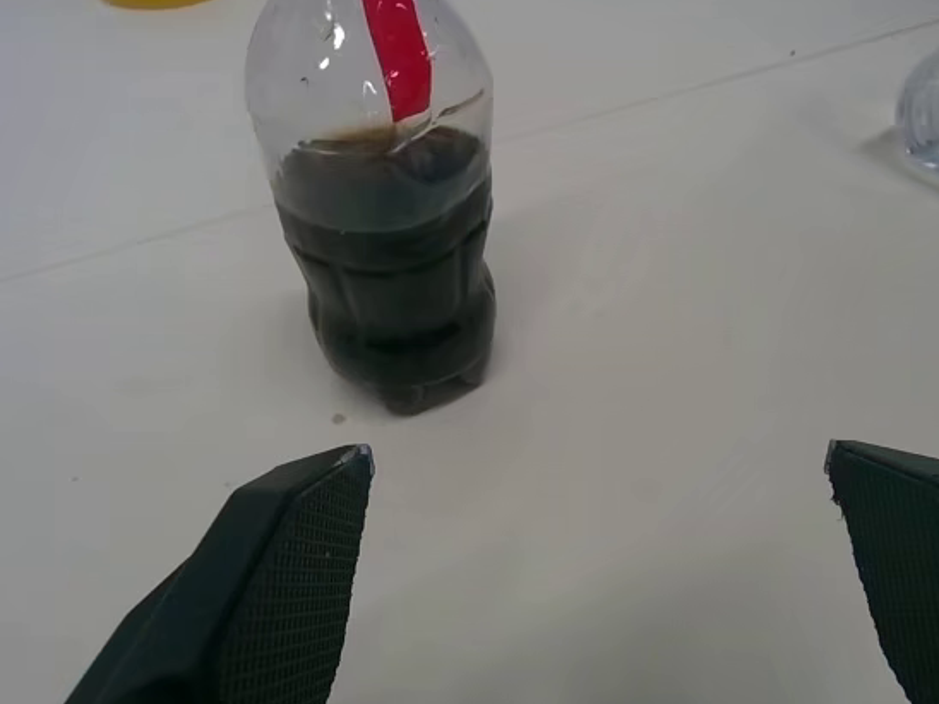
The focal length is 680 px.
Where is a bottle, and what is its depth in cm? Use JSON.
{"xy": [367, 77], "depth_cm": 15.4}
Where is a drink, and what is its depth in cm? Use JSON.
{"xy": [386, 226], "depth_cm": 17.7}
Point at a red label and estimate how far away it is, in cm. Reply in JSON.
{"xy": [405, 26], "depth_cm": 14.8}
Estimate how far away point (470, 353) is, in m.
0.225
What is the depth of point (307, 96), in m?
0.159
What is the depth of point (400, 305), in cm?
19.7
